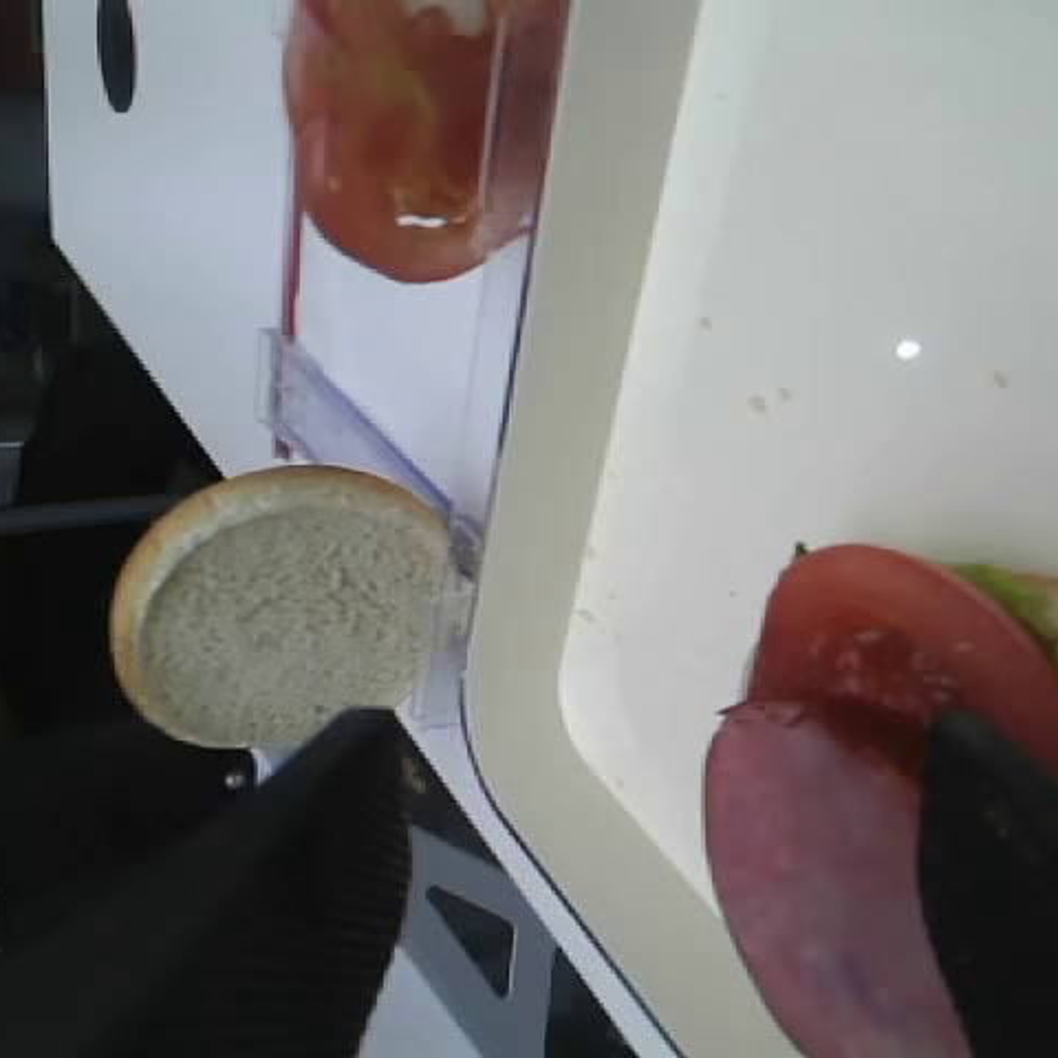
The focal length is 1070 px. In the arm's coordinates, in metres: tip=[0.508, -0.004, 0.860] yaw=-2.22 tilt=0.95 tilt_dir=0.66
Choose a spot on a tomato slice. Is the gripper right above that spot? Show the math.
Tomato slice: at (902, 642)
Going straight down, the gripper lands at: (887, 720)
Error right in the picture: about -0.008 m
Error up in the picture: about 0.007 m
Picture right, in the arm's axes = (cos(yaw), sin(yaw)) = (cos(-2.22), sin(-2.22)) = (-0.605, -0.797)
Picture up, in the arm's axes = (-sin(yaw), cos(yaw)) = (0.797, -0.605)
Move = error right * picture right + error up * picture up = -0.008 * (-0.605, -0.797) + 0.007 * (0.797, -0.605) = (0.010, 0.002) m
Goal = tip + move = (0.508, -0.004) + (0.010, 0.002) = (0.518, -0.002) m
Length of the move = sqrt(0.010^2 + 0.002^2) = 0.010 m
Lined up (within 0.02 m)? 0.010 < 0.02, so yes
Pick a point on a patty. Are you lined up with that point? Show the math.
Patty: at (825, 884)
Going straight down, the gripper lands at: (887, 720)
Error right in the picture: about -0.010 m
Error up in the picture: about -0.028 m
Picture right, in the arm's axes = (cos(yaw), sin(yaw)) = (cos(-2.22), sin(-2.22)) = (-0.605, -0.797)
Picture up, in the arm's axes = (-sin(yaw), cos(yaw)) = (0.797, -0.605)
Move = error right * picture right + error up * picture up = -0.010 * (-0.605, -0.797) + (-0.028) * (0.797, -0.605) = (-0.016, 0.025) m
Goal = tip + move = (0.508, -0.004) + (-0.016, 0.025) = (0.492, 0.021) m
Length of the move = sqrt((-0.016)^2 + 0.025^2) = 0.030 m
Lined up (within 0.02 m)? 0.030 >= 0.02, so no
